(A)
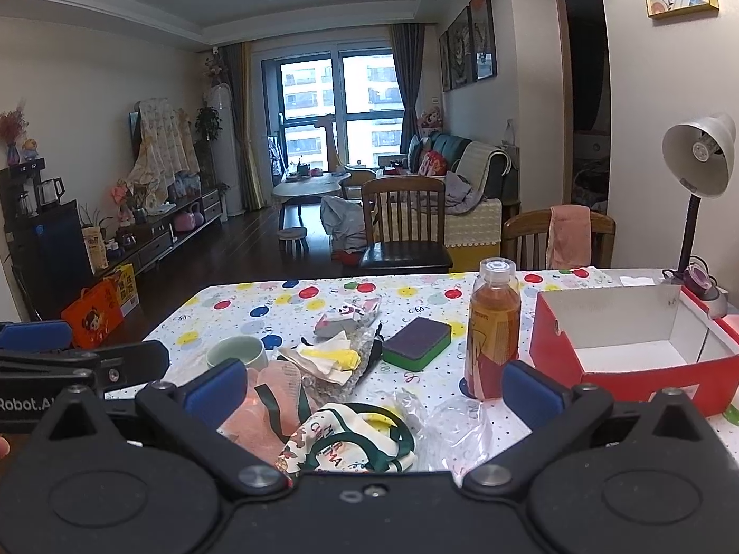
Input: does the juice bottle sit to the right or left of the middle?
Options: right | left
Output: right
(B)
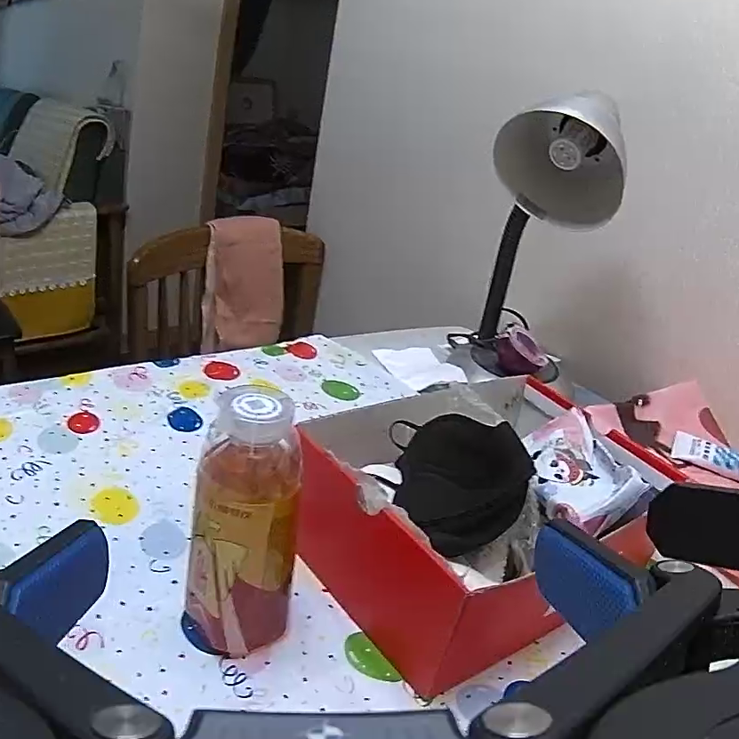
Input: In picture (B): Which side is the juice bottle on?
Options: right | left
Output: left
